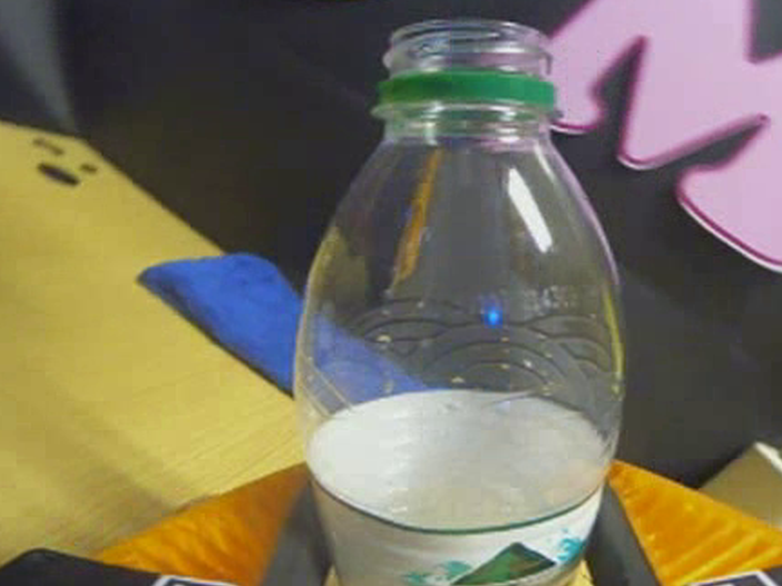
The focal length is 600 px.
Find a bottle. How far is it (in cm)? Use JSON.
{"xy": [456, 383], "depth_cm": 9.7}
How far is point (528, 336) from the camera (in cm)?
9.7
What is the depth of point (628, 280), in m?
0.561
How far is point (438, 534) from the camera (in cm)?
10.0
